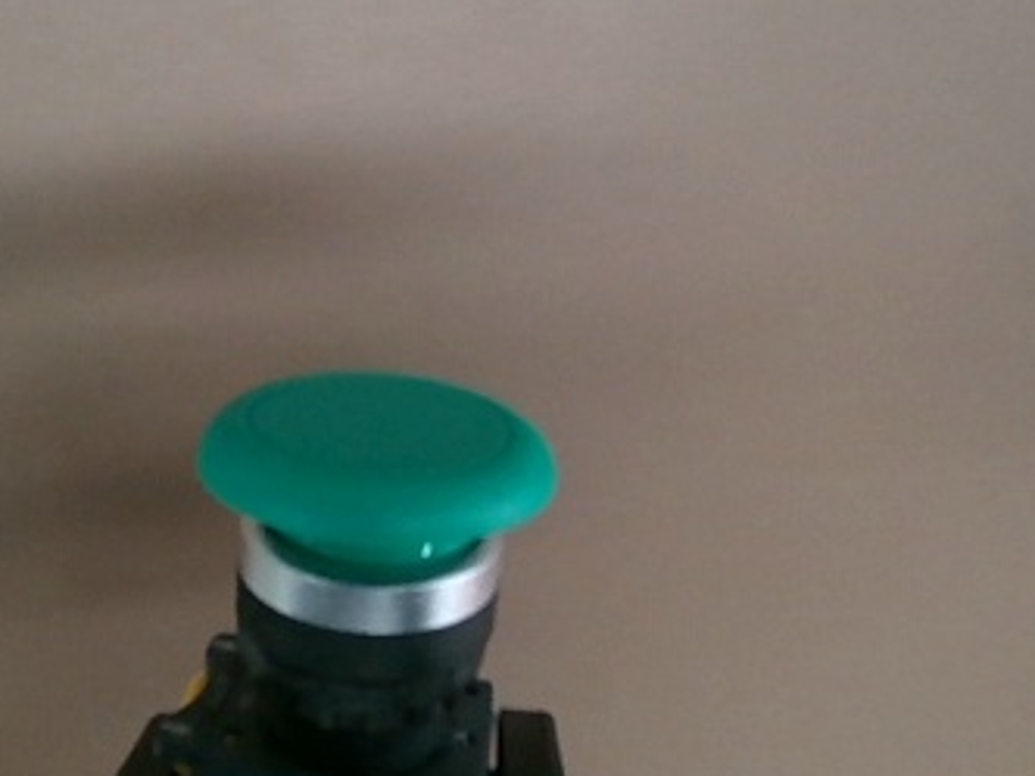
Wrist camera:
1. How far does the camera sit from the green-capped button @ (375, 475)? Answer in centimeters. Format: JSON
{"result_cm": 13.5}
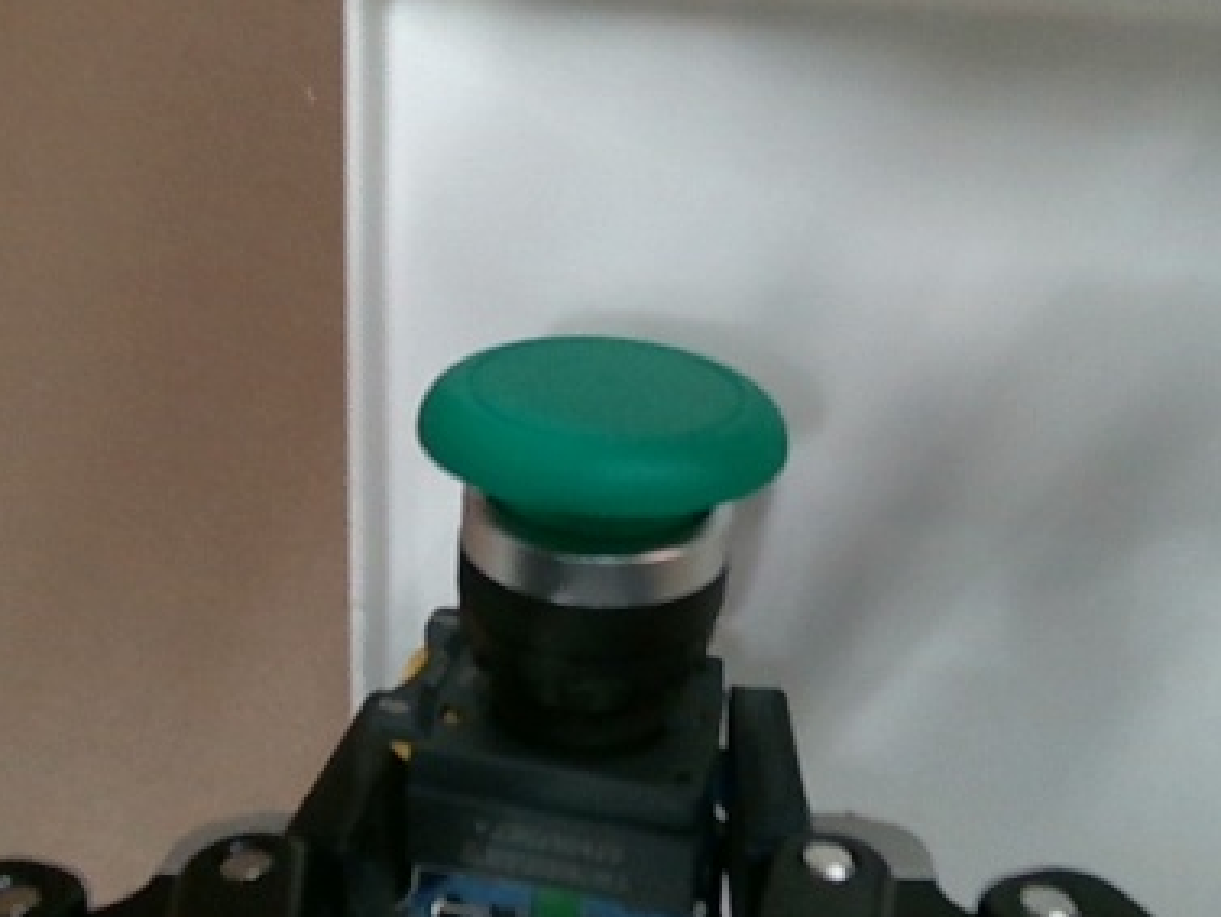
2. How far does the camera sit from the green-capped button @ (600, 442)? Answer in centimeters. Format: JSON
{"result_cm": 14.0}
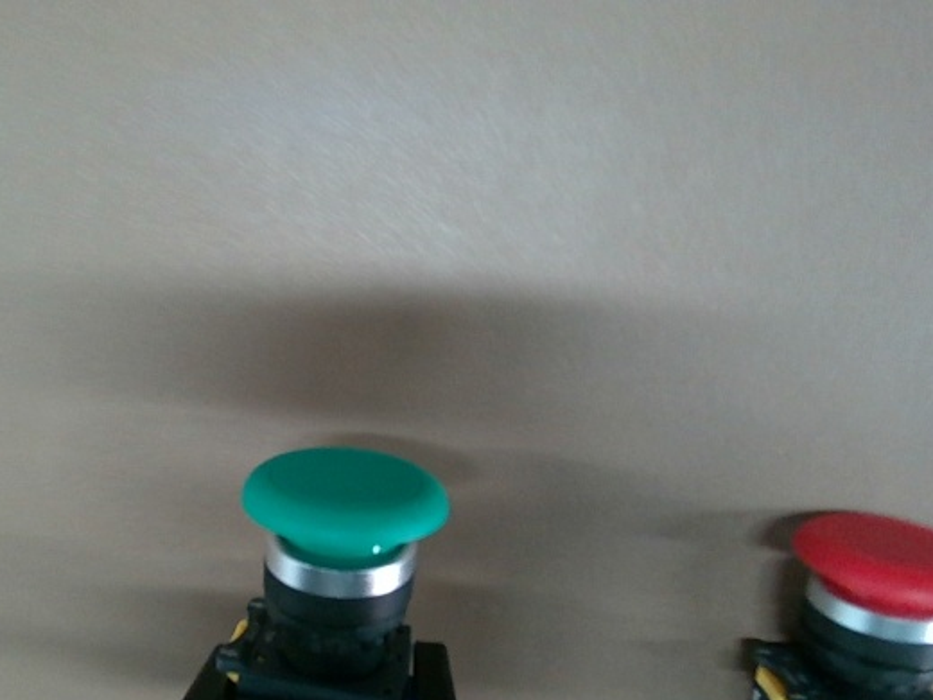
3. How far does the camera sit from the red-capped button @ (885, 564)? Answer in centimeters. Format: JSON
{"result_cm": 15.4}
